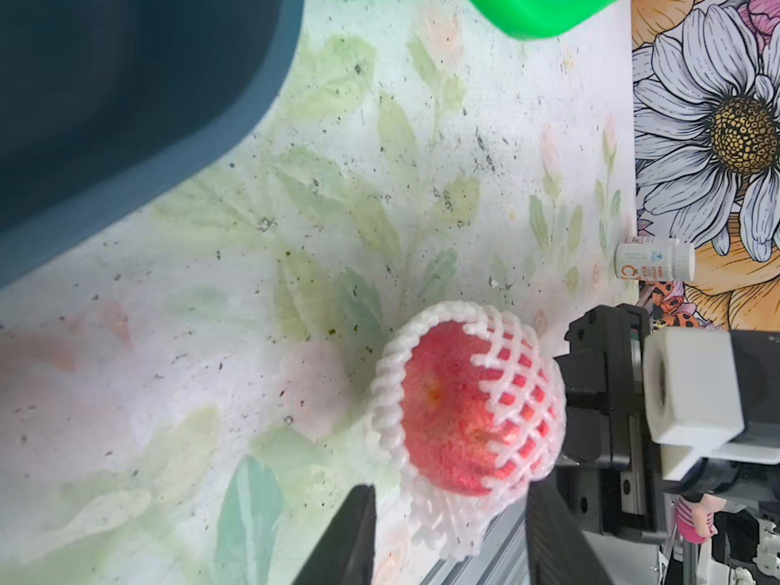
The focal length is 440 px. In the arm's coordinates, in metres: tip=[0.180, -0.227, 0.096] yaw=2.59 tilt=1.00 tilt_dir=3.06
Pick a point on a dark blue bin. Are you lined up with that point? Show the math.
Dark blue bin: pixel (71, 25)
Where the gripper would land if it went straight down: (233, 408)
Offset right in the picture ≈ -0.038 m
Offset up in the picture ≈ 0.105 m
Picture right, in the arm's axes = (cos(yaw), sin(yaw)) = (cos(2.59), sin(2.59)) = (-0.852, 0.524)
Picture up, in the arm's axes = (-sin(yaw), cos(yaw)) = (-0.524, -0.852)
Move = offset right × picture right + offset up × picture up = -0.038 × (-0.852, 0.524) + 0.105 × (-0.524, -0.852) = (-0.023, -0.109) m
New position = tip + move = (0.180, -0.227) + (-0.023, -0.109) = (0.157, -0.336) m
Length of the move = √((-0.023)² + (-0.109)²) = 0.111 m
Lined up (within 0.02 m)? 0.111 ≥ 0.02, so no
